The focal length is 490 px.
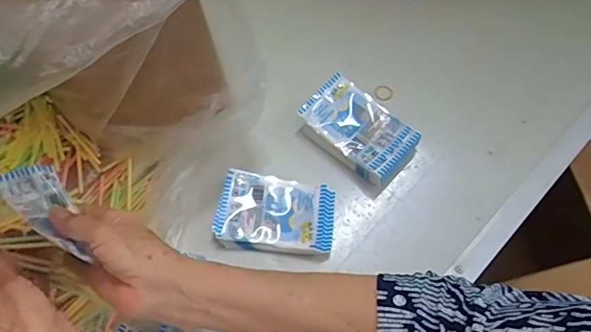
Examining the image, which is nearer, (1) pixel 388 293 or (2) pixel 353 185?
(1) pixel 388 293

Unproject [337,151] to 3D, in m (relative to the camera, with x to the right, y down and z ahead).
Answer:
(0.044, -0.016, 0.516)

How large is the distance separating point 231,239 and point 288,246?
0.183ft

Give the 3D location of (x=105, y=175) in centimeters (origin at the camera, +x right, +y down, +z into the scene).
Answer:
(-19.7, 1.0, 51.6)

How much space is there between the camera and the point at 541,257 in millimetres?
1159

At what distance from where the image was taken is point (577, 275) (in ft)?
2.810

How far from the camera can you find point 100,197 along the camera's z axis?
0.505m

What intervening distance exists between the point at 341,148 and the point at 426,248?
0.435 ft

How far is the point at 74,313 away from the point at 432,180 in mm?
373

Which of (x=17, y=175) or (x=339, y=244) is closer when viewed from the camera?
(x=17, y=175)

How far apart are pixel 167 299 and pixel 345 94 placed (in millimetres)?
281

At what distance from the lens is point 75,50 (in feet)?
1.037

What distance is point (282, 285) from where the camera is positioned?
14.52 inches

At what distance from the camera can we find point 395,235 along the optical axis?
0.501 metres

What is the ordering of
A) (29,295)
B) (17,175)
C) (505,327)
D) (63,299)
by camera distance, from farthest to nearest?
1. (63,299)
2. (17,175)
3. (29,295)
4. (505,327)

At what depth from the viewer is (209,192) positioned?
20.29 inches

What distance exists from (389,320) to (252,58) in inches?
9.71

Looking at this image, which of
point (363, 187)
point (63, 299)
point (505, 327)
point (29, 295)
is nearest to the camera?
point (505, 327)

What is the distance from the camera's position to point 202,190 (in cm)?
51.2

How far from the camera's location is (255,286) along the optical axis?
1.209 ft

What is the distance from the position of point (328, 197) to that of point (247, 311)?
16.7cm

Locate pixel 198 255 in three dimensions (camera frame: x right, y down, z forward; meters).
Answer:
(-0.095, 0.088, 0.487)
